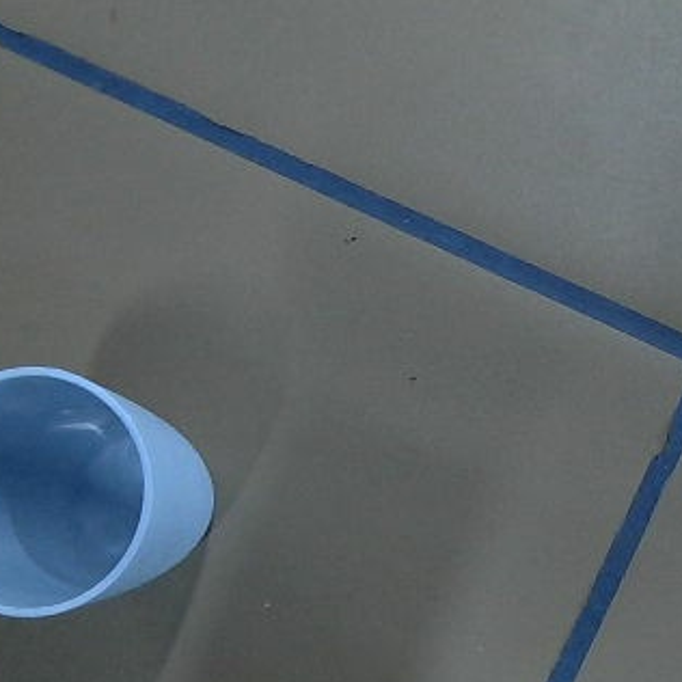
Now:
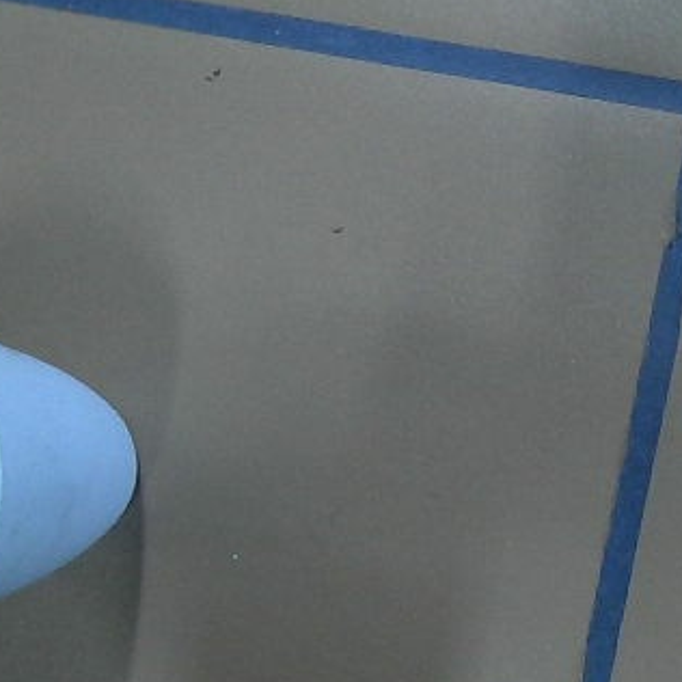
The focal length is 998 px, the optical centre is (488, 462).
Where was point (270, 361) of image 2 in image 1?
[335, 463]
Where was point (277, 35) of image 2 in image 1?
[405, 224]
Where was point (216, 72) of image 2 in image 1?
[353, 238]
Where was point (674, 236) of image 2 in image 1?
[661, 450]
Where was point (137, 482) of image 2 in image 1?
[207, 531]
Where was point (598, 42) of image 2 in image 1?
[641, 294]
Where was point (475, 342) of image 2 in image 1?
[494, 490]
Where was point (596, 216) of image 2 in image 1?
[608, 421]
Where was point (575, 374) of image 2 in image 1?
[562, 534]
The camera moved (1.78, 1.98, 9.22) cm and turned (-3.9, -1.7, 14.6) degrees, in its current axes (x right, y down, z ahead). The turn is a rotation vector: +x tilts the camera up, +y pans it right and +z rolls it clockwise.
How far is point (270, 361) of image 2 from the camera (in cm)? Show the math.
Same point in image 1: (335, 463)
Lens distortion: small
With the camera's turn undone = (335, 463) rotated by (3.9, 1.7, -14.6) degrees = (361, 431)
Shift in x = 361 - 270 = 91 px
Pixels from centre = 361 - 488 = -127 px
Depth = (focal length · move right - pixels from centre · move ahead) / shift = (998 · 1.78 - (-127) · 9.22) / 91 = (1776.44 - (-1170.94)) / 91 = 2947.38 / 91 = 32.4 cm
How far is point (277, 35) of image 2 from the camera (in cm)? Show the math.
Same point in image 1: (405, 224)
Lens distortion: small
With the camera's turn undone = (405, 224) rotated by (3.9, 1.7, -14.6) degrees = (366, 178)
Shift in y = 178 - 35 = 143 px
Pixels from centre = 178 - 462 = -284 px
Depth = (focal length · move down - pixels from centre · move ahead) / shift = (998 · 1.98 - (-284) · 9.22) / 143 = (1976.04 - (-2618.48)) / 143 = 4594.52 / 143 = 32.1 cm
